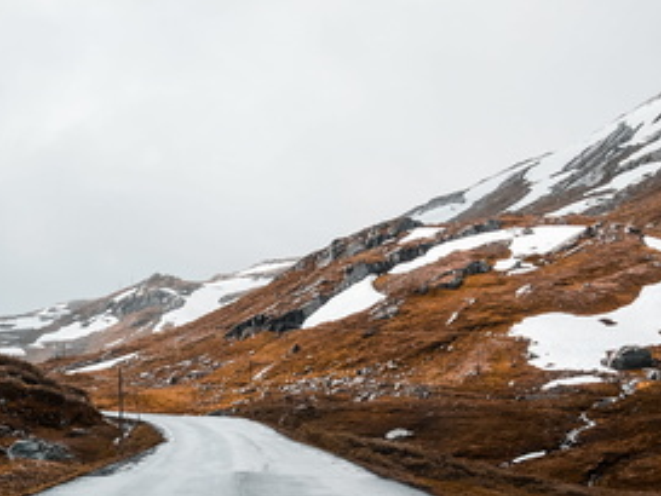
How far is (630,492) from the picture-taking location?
57403 millimetres

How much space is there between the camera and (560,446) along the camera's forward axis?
242 feet

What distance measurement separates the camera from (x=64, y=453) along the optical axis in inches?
1639

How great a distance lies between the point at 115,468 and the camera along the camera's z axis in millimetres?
37524

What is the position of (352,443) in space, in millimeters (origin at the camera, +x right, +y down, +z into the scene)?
(1449, 16521, 56563)

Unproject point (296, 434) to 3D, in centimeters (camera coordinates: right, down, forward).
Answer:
(-385, 1963, 7004)

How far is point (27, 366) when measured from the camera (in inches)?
2660

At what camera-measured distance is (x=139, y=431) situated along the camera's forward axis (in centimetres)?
6460

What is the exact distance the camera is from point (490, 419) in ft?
268

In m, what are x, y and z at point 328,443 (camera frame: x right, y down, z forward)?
(-0.53, 16.97, 57.83)

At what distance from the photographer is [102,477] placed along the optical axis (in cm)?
3210

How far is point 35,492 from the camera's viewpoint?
25.0m
